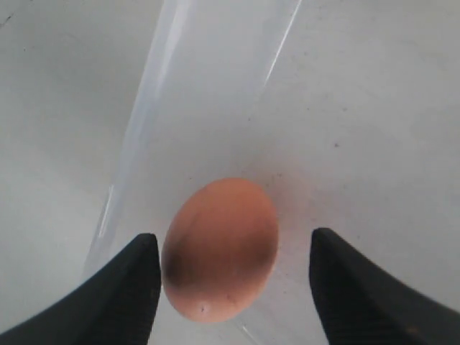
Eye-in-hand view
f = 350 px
[request] What width must the gripper clear to close on the brown egg @ (221, 246)?
[reply] 3.9 cm
[request] Estimate the camera's range to the brown egg @ (221, 246).
[reply] 11.6 cm
